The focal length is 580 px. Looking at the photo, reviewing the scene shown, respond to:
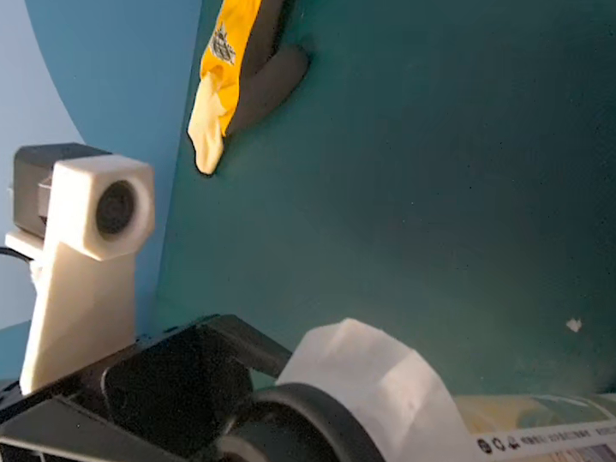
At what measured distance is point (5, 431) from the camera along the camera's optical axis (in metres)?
0.163

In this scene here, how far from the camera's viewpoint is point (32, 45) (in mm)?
587

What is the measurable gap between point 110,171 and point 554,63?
221 millimetres

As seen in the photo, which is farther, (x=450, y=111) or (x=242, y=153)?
(x=242, y=153)

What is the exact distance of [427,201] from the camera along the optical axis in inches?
13.81

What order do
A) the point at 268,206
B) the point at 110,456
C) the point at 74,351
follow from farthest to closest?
the point at 268,206 → the point at 74,351 → the point at 110,456

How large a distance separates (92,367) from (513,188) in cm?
22.0

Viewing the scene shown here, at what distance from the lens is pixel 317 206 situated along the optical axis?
43.5 cm

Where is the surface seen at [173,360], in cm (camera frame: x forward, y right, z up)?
(22.4, -5.4, -4.8)

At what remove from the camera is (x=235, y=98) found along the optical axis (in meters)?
0.504

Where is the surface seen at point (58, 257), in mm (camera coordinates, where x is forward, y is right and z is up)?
(193, -87, -9)

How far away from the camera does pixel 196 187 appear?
609 millimetres

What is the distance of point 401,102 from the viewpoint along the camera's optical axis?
37.6 centimetres

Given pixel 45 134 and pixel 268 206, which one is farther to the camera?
pixel 45 134

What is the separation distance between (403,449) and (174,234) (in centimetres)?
54.4

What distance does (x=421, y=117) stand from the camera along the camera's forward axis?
1.181ft

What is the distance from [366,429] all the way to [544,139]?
20.9 centimetres

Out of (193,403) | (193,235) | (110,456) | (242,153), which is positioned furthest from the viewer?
(193,235)

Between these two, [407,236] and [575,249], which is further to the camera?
[407,236]

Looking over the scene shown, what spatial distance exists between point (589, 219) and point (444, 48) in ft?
0.432

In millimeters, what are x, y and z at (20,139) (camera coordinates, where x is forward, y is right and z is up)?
(606, -314, 93)

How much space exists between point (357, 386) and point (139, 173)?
10.6 cm

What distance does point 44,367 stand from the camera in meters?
0.200
